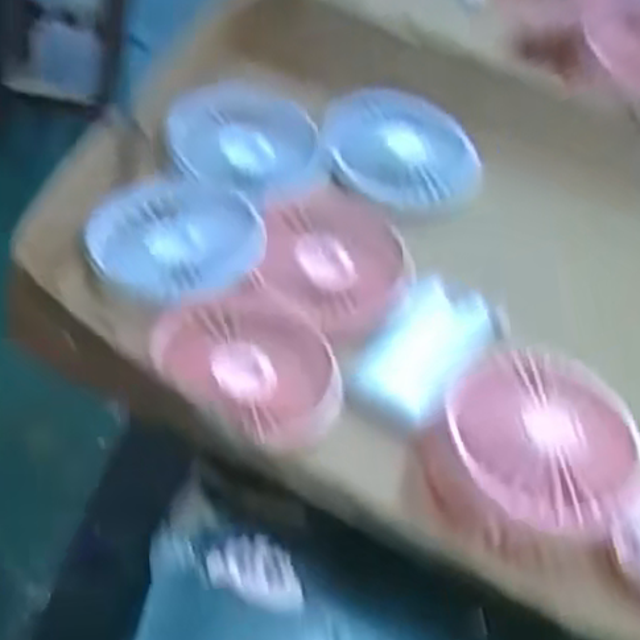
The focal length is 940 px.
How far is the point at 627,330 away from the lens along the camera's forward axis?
0.630m

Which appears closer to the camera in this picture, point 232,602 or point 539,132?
point 232,602

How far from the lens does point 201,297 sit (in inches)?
17.92

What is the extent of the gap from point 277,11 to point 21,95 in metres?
0.972

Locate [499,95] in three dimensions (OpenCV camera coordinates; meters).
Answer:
(0.107, -0.136, 0.612)

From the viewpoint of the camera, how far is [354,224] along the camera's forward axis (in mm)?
523

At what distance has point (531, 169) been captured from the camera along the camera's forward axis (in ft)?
2.004

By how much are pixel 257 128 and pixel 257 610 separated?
0.961 ft

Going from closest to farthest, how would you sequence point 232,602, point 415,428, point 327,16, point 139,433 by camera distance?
point 232,602
point 415,428
point 327,16
point 139,433

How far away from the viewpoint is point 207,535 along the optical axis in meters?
0.389

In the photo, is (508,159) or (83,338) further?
(508,159)

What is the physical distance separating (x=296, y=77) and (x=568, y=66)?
18.3cm

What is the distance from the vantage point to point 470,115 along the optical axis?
617 mm

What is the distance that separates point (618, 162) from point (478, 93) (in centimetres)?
9.4

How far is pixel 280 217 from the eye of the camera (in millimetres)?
507

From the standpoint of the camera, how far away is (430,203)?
0.544 m

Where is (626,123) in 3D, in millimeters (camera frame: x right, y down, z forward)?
(181, -116, 608)

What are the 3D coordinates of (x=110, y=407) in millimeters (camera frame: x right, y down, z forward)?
(-262, 108, 1145)

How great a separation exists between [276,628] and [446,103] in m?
0.363

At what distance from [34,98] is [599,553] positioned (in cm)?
122.3

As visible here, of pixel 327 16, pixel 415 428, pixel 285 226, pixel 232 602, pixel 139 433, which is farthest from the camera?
pixel 139 433

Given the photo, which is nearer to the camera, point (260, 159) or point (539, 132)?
point (260, 159)

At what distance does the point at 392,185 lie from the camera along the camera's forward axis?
542 mm
